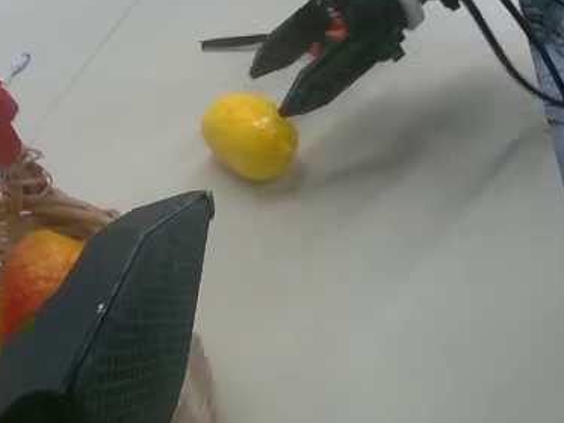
Figure out whether the surface at (536, 354) or the surface at (552, 209) is nearer the camera. surface at (536, 354)
From the camera's viewpoint, is the surface at (253, 419) closer in than the surface at (378, 20)? Reply YES or NO. YES.
What's the distance from my viewpoint to the surface at (401, 345)? Use mm. Just the number. 315
What distance is the surface at (519, 284) from the camera at? Use mm. Just the number. 330
